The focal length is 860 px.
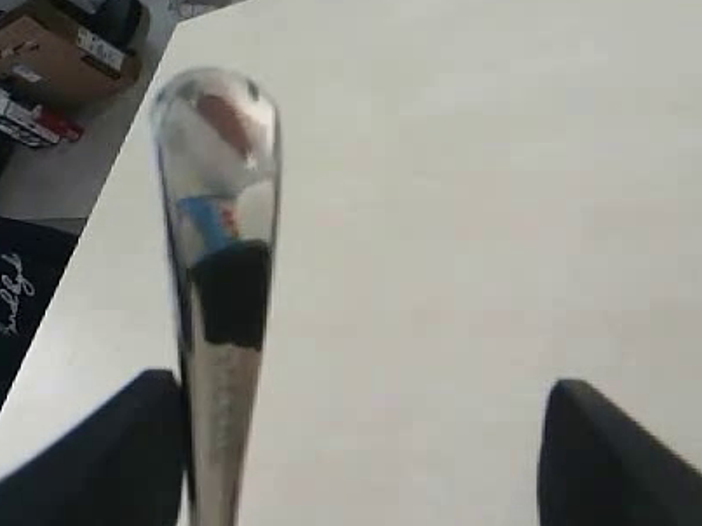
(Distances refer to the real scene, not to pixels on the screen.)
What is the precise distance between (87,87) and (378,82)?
2.028 meters

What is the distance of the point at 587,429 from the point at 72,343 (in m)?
0.564

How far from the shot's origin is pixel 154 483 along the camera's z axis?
0.342ft

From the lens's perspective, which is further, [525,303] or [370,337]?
[370,337]

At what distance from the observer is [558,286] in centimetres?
37.5

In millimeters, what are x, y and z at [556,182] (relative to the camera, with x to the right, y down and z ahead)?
(96, -38, 400)

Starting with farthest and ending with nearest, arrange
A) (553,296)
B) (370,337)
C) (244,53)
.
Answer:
(244,53) → (370,337) → (553,296)

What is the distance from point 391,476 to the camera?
1.271 ft

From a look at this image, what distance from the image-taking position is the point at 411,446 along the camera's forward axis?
38.8cm

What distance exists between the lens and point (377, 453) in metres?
0.398

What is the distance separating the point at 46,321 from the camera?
0.658 metres

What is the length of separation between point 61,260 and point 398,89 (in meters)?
0.759

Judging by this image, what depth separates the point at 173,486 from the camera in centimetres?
11.4

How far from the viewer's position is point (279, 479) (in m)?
0.430

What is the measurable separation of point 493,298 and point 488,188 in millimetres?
61

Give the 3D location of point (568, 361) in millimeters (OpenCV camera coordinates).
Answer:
(89, 40, 356)

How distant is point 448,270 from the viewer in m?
0.419

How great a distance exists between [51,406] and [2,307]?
458 millimetres

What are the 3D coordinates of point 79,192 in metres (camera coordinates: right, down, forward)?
(-0.723, -0.188, 2.275)

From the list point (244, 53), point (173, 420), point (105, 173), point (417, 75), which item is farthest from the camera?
point (105, 173)

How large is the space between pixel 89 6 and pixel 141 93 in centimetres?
48.4

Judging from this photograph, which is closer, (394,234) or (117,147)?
(394,234)

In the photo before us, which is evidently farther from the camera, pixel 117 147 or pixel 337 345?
pixel 117 147
